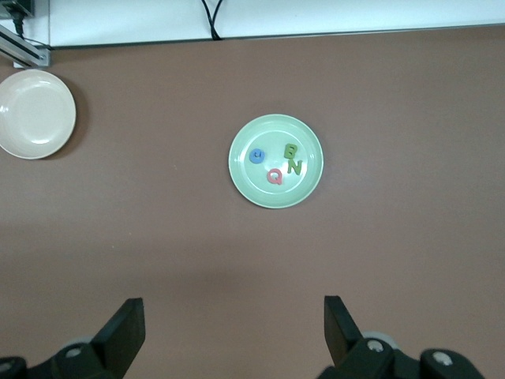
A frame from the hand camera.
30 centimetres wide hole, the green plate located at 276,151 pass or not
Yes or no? yes
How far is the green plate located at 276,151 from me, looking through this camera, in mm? 660
